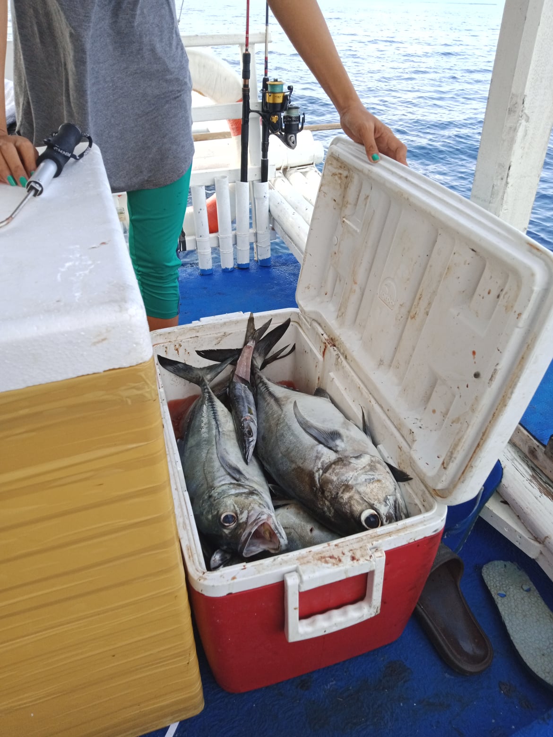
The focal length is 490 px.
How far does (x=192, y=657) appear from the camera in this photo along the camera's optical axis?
1.19 metres

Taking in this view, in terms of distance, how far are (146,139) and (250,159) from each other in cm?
204

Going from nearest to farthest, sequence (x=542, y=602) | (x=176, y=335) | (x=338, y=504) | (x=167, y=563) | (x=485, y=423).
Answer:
(x=167, y=563) < (x=485, y=423) < (x=338, y=504) < (x=542, y=602) < (x=176, y=335)

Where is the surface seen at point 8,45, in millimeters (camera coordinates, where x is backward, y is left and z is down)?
(-3568, 1947, -2345)

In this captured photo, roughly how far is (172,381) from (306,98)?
42.5 feet

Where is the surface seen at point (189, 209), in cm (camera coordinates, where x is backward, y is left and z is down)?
(-418, 74, -136)

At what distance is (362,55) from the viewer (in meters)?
18.6

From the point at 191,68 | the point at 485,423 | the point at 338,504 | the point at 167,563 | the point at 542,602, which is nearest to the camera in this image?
the point at 167,563

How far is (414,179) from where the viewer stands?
1389 millimetres

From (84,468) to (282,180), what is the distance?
3.82m

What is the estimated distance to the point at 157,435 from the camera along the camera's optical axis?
0.76 m

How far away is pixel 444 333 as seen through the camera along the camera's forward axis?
1290mm

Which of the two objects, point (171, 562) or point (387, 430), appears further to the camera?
point (387, 430)

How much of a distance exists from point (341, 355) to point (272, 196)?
7.96 ft

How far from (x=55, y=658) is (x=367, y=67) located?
63.1ft

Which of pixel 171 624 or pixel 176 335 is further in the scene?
pixel 176 335

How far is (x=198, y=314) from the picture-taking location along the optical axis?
3254 millimetres

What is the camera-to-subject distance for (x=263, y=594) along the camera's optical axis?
114 cm

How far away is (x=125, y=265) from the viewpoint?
0.72m

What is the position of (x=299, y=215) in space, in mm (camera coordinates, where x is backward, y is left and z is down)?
(-3643, -170, -1133)

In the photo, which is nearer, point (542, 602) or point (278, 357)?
point (542, 602)

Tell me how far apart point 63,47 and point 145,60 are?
0.26 meters

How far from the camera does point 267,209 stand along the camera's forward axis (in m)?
3.67
